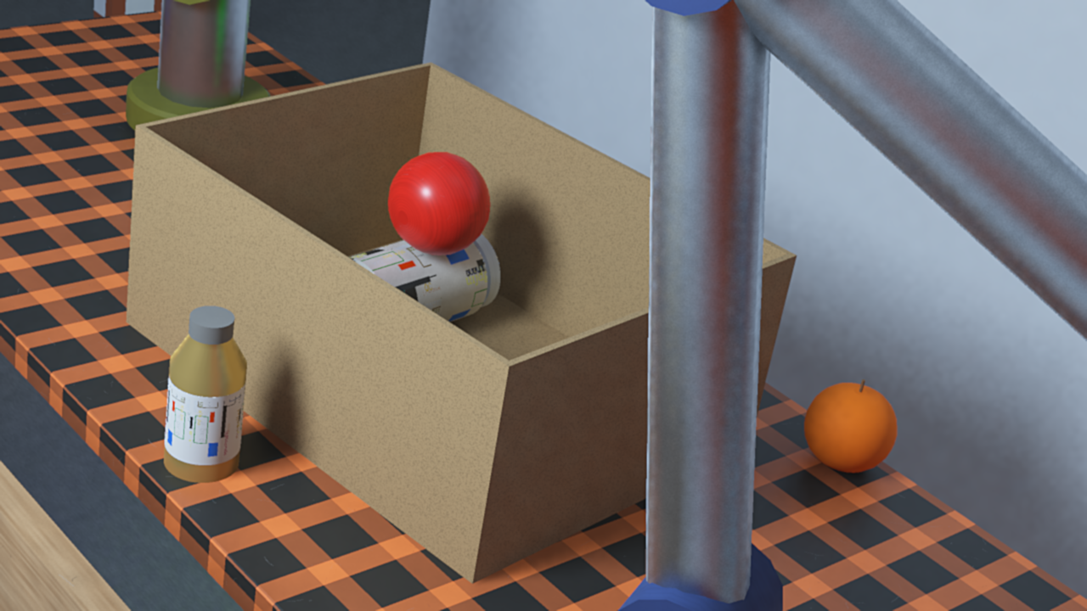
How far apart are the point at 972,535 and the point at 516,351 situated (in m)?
0.39

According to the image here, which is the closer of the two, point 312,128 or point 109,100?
point 312,128

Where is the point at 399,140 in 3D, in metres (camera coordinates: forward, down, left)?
(1.552, -0.143, 0.124)

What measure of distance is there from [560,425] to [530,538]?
89 mm

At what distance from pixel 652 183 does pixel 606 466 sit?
1.263ft

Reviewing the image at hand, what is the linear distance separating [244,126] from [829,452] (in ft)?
1.71

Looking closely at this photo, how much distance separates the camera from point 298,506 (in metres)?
1.24

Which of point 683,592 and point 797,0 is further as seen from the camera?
point 683,592

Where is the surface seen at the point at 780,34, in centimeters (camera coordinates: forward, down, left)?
(84.7, -12.8, -11.1)

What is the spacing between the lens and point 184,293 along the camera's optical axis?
1352 millimetres

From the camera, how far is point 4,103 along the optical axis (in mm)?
1743

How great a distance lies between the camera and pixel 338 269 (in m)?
1.21

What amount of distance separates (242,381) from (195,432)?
4.7cm

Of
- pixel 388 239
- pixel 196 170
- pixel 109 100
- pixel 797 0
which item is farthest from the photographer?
pixel 109 100

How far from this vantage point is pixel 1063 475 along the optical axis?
169.0 cm

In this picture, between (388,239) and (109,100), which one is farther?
(109,100)

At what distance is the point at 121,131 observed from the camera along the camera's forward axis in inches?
67.99

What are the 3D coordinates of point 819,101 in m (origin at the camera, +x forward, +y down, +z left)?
(1.826, -0.207, -0.280)

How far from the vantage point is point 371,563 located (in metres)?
1.20

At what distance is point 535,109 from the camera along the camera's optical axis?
2173 millimetres

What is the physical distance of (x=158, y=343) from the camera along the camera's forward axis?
4.579ft

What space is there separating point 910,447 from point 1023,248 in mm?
1003

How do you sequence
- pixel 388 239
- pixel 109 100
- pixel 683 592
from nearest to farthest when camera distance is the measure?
pixel 683 592 → pixel 388 239 → pixel 109 100
